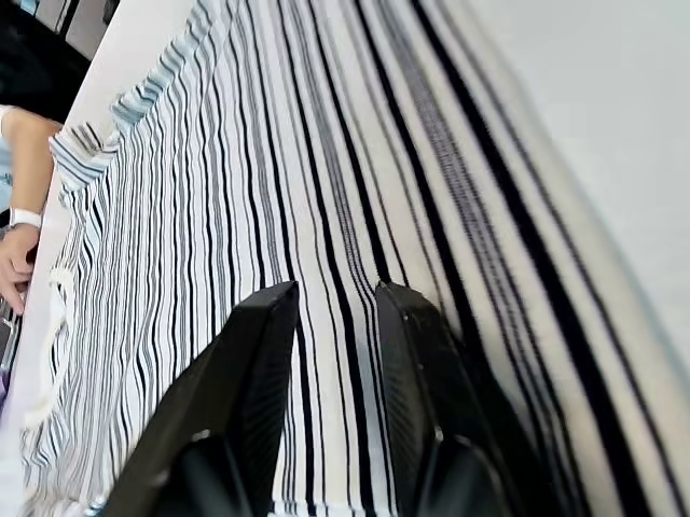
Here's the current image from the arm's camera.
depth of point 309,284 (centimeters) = 12.9
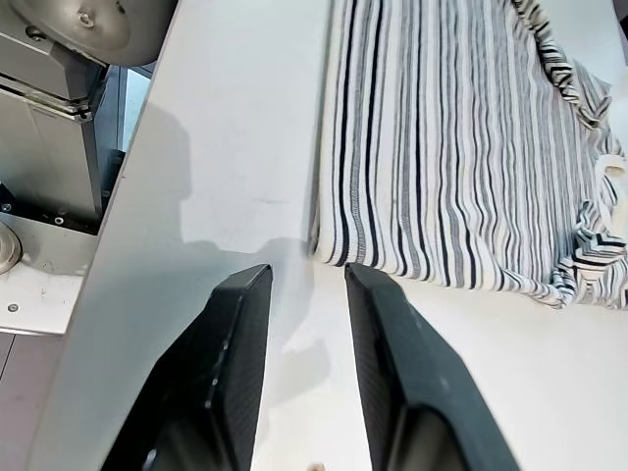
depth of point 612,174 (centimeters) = 33.0
